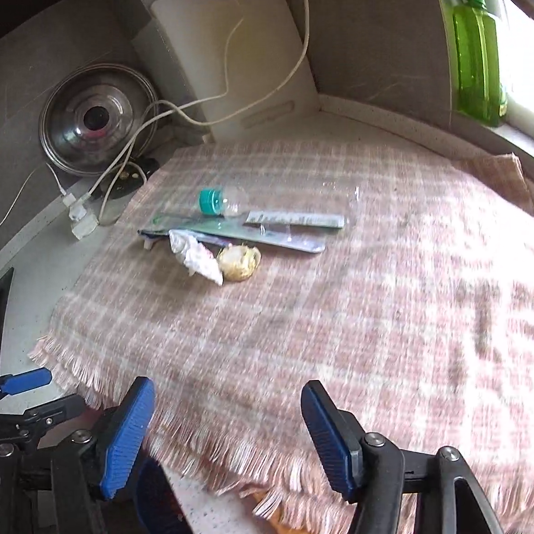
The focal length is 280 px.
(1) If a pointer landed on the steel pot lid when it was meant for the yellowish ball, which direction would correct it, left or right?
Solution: right
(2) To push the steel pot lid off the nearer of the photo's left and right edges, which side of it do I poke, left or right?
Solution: right
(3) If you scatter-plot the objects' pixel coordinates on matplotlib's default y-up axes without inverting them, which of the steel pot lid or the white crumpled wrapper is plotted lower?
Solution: the steel pot lid
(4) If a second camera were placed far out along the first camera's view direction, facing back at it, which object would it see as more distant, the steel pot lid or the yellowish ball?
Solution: the yellowish ball
